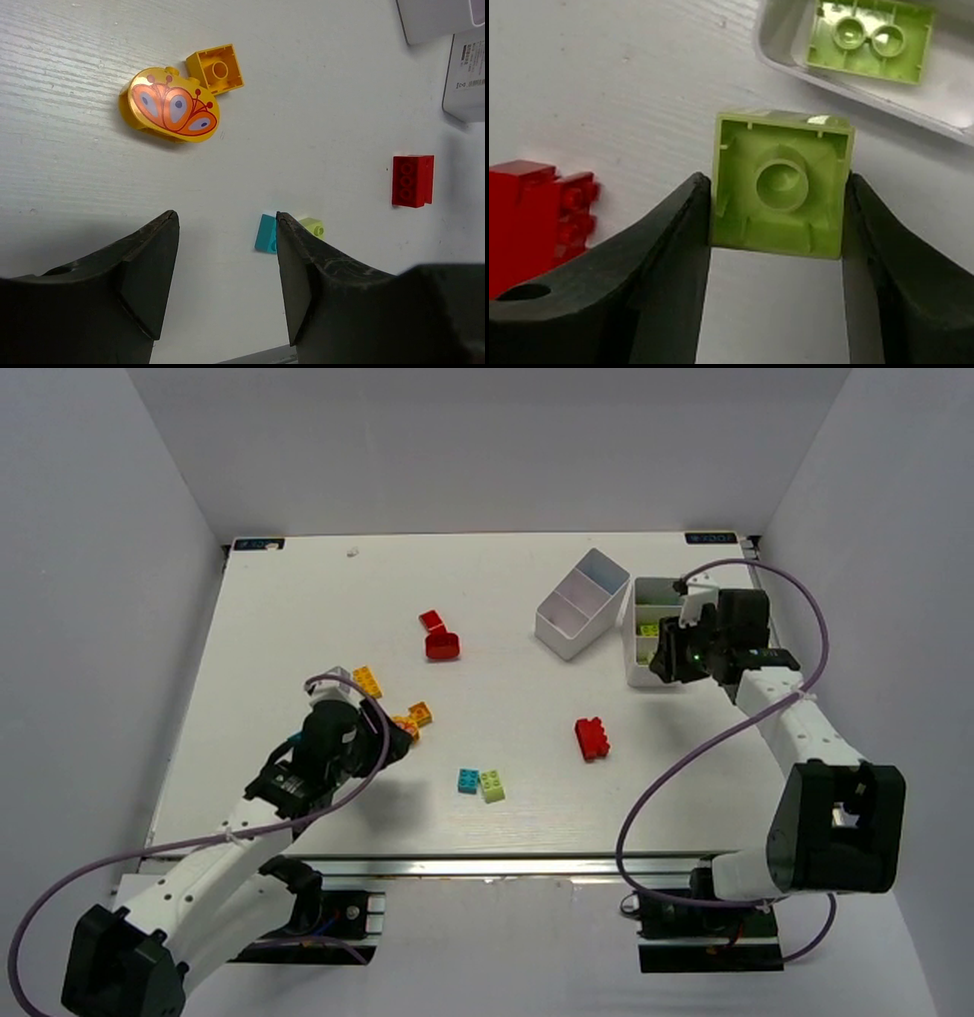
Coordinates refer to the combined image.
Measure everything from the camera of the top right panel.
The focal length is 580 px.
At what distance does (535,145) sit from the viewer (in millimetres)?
288

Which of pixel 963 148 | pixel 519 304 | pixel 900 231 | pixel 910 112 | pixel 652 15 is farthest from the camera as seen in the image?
pixel 652 15

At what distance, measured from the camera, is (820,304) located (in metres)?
0.270

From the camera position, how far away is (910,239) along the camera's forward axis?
0.327 feet

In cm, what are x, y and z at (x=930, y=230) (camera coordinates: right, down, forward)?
(8.9, 2.2, 25.3)

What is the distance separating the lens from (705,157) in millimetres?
271

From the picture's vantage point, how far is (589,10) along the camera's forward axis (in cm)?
27.2

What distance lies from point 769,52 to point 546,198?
0.119 m

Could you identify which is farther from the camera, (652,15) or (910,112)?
(652,15)

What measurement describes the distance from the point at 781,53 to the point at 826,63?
2.2cm

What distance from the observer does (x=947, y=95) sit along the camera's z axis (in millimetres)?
239

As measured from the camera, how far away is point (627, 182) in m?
0.281

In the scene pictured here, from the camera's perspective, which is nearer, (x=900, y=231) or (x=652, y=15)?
(x=900, y=231)

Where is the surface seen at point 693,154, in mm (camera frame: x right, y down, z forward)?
(-17, -13, 272)

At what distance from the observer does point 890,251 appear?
93mm

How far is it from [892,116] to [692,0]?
0.104 m

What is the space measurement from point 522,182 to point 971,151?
194mm

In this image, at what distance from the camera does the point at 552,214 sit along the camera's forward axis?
0.257 metres

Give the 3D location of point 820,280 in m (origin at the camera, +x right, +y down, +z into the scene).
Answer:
(0.041, 0.045, 0.268)

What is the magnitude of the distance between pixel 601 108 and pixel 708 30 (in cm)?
6.3

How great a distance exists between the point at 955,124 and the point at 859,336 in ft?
0.542

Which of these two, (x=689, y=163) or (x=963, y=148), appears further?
(x=689, y=163)

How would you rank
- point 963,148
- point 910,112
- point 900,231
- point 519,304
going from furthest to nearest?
point 963,148, point 910,112, point 900,231, point 519,304
